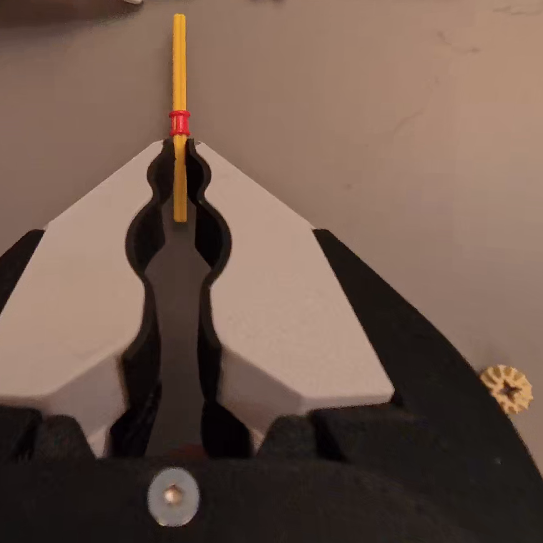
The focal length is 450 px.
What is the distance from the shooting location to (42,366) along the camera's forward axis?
65mm

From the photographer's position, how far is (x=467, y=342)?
153 mm

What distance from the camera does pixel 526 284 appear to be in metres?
0.15

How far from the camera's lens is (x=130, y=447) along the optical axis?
15.5cm

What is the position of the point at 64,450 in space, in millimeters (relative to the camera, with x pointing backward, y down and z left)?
(-57, 22, 27)

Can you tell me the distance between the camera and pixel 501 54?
5.82 inches

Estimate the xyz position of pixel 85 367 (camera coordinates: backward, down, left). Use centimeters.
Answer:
(-6.6, 1.4, 2.8)

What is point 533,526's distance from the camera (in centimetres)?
6.4

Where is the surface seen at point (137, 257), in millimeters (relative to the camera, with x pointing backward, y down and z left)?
(-95, -3, 30)

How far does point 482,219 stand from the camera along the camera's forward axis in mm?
151

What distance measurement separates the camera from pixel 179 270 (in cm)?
15.3

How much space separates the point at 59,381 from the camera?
0.06 metres
